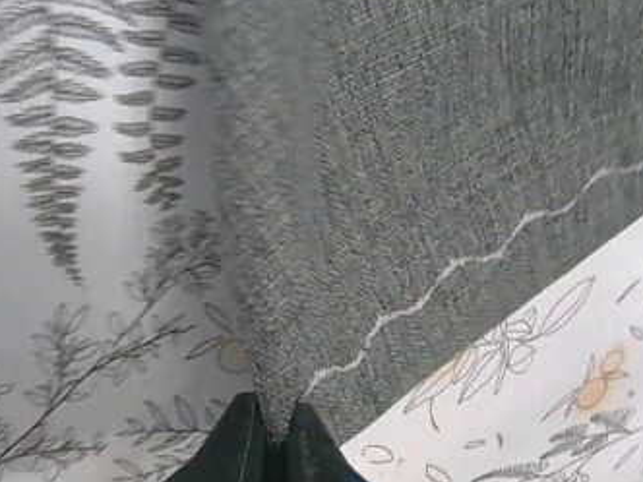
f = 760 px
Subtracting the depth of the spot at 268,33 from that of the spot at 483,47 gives 25 mm.
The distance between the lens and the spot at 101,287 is 145 mm.
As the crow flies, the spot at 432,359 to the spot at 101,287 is 83 mm.
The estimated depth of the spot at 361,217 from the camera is 163 mm.
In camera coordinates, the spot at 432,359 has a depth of 186 mm.
